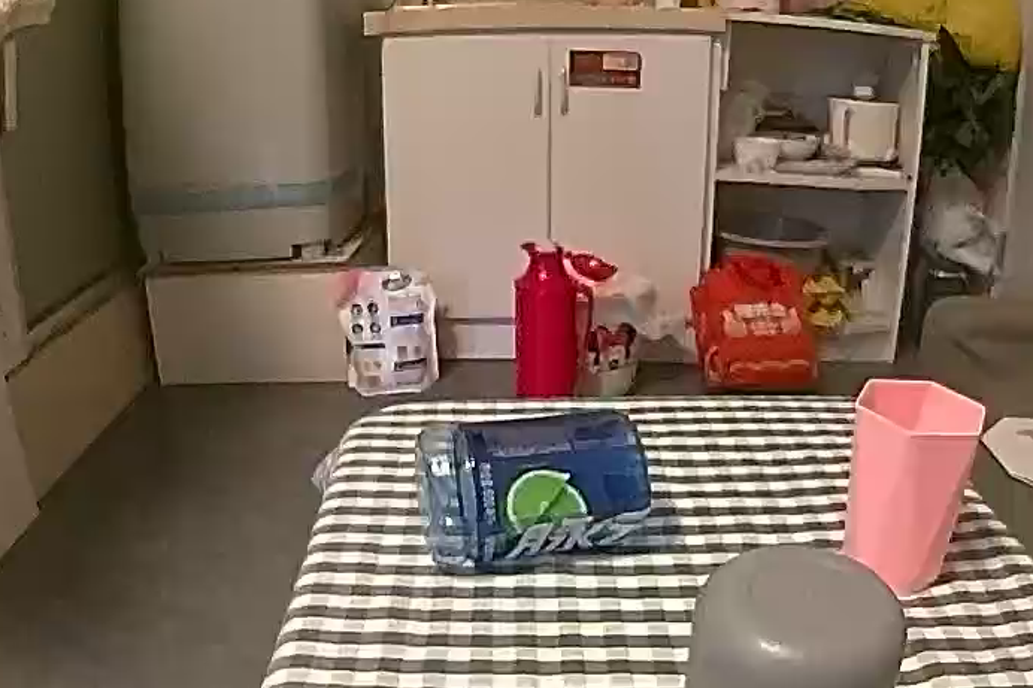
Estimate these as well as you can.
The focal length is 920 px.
1. Pushing the blue bottle @ (524, 491) in a straight line until it touches the pink cup @ (923, 457): which way does the blue bottle @ (524, 491) travel in the camera's view, right or left?
Right
2. Which side of the gray cup @ (799, 639), right or left from the camera's view, is nearer to the red bottle @ (550, 303) for a hand to reach in?
Left
3. If the image is cropped to the columns between its right edge and the gray cup @ (799, 639)'s center, is the red bottle @ (550, 303)'s center inside the crop?
No
4. Seen from the reverse side of a transparent slide of this photo, which side of the pink cup @ (923, 457) is the blue bottle @ (524, 491) on: left or right?
Right
